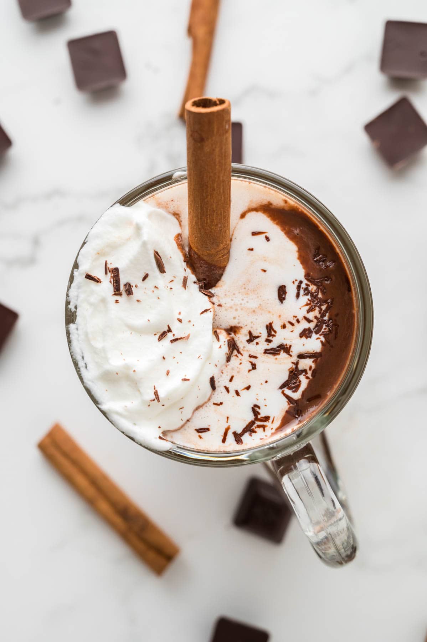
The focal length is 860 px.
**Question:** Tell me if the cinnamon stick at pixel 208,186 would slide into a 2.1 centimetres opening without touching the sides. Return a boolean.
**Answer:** true

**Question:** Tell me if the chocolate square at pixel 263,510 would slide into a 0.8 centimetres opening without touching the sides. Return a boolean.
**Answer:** false

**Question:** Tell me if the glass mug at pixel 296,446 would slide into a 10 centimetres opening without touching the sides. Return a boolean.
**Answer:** true

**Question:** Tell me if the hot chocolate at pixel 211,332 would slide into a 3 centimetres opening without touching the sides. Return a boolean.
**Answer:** false

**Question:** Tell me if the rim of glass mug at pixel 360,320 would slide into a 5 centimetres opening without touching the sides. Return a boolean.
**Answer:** false

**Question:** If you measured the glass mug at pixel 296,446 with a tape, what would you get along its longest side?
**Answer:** 0.115 metres

